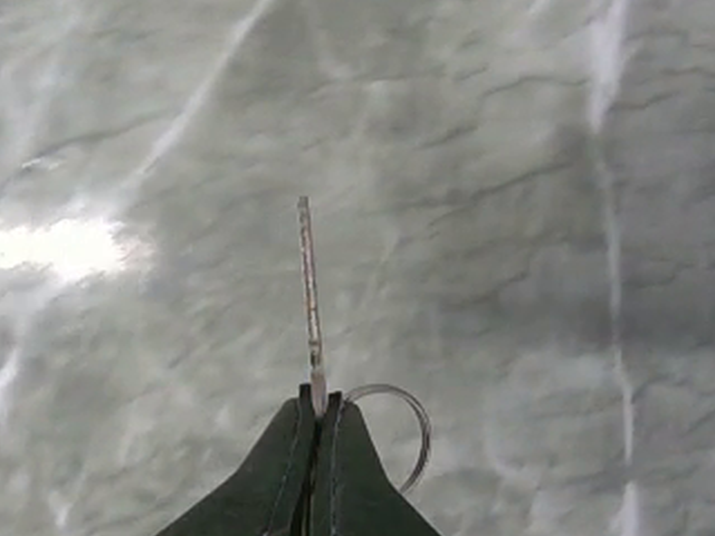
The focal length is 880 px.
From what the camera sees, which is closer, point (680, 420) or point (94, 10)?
point (94, 10)

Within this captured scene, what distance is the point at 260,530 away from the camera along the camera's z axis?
0.087m

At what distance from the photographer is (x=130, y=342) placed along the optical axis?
186mm

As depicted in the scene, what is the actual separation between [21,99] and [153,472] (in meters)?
0.086

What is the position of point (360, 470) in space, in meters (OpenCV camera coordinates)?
(0.000, 0.025, 0.107)

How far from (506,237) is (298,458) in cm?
7.6

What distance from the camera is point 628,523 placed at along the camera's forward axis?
193mm

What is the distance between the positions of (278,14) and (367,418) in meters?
0.085

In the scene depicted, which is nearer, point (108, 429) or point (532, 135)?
point (532, 135)

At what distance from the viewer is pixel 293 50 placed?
6.31 inches

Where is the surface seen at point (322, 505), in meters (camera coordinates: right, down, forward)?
(-0.004, 0.026, 0.095)

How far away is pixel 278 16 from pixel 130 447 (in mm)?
100

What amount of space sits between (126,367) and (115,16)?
0.073 m

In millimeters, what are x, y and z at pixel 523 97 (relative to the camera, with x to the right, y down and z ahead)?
(30, -31, 160)

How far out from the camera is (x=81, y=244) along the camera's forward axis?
178mm

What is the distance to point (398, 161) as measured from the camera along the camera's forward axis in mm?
167

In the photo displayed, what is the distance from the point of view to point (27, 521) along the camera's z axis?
0.678 ft

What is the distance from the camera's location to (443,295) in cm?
17.6

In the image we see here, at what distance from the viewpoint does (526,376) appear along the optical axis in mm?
181

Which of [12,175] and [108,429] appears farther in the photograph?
[108,429]

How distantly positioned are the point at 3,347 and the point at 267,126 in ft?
0.254
